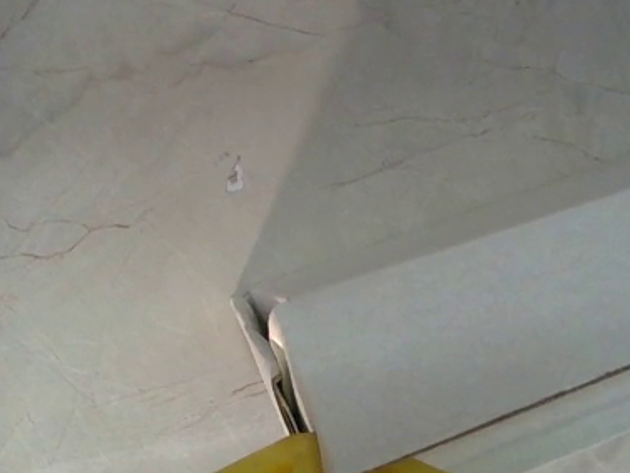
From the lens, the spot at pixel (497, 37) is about 22.7 cm away.
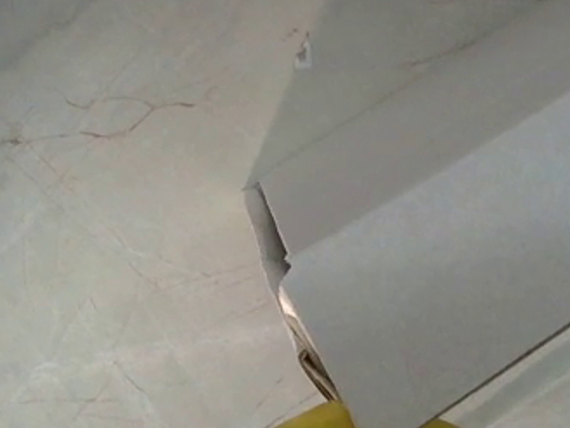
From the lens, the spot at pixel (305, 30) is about 20.9 cm away.
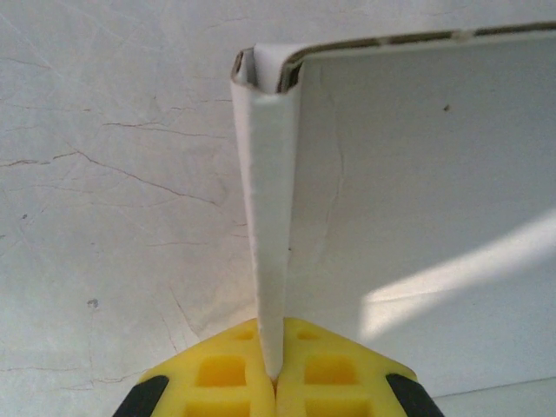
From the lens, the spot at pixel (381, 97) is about 13.4 cm away.
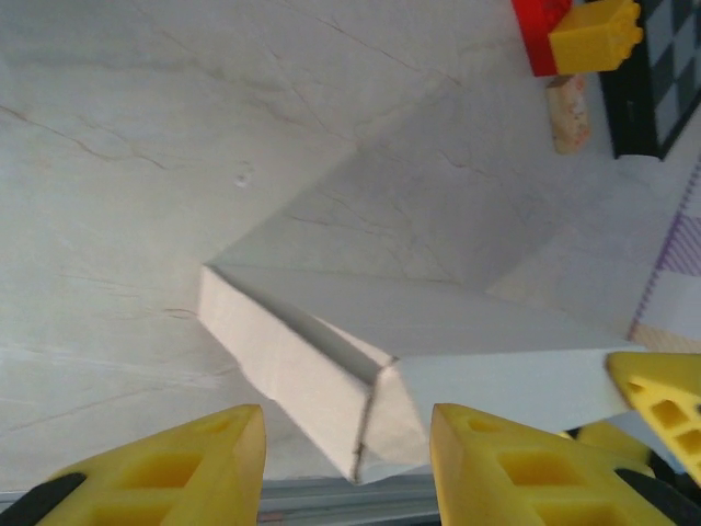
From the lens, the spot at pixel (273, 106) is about 20.9 cm away.
